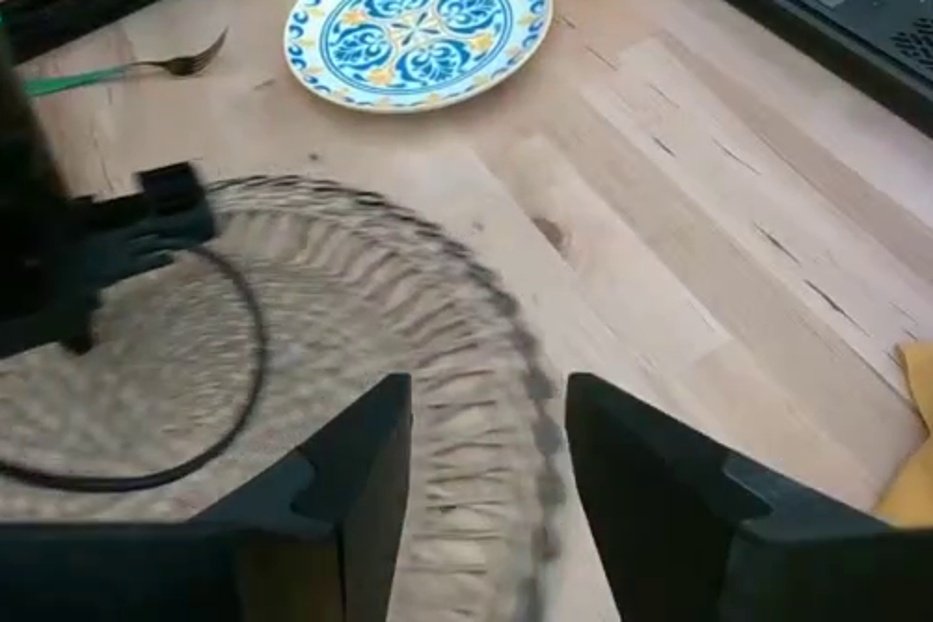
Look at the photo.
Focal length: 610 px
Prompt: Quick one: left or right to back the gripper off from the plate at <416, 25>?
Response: right

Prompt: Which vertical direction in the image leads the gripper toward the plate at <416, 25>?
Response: up

